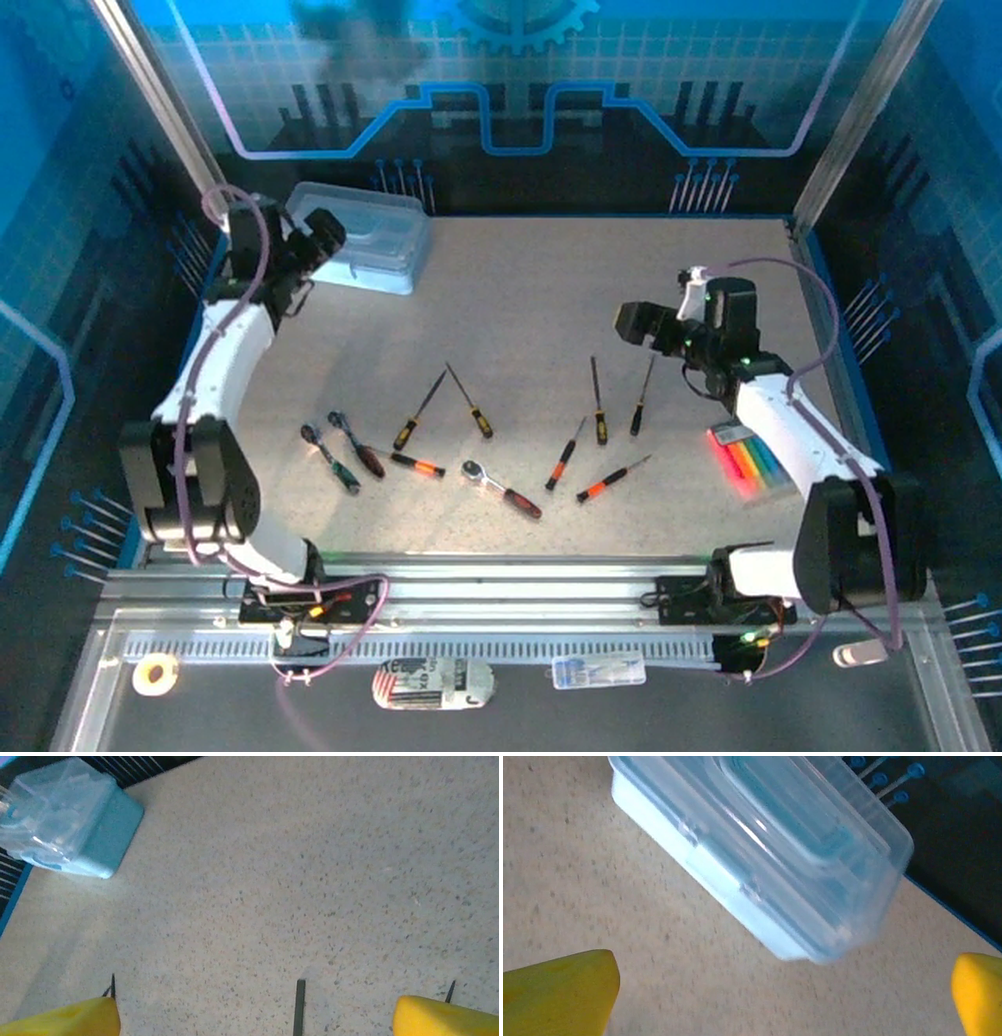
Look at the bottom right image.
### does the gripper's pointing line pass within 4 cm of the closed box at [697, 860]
no

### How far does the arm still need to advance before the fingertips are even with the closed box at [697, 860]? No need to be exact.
roughly 7 in

